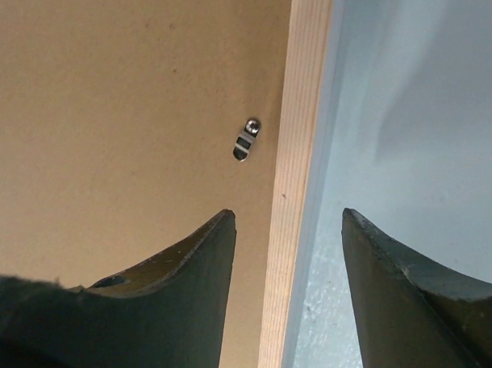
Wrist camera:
Follow the gripper's pointing line: does it get within 2 inches of the small metal clip? Answer yes or no.
=> yes
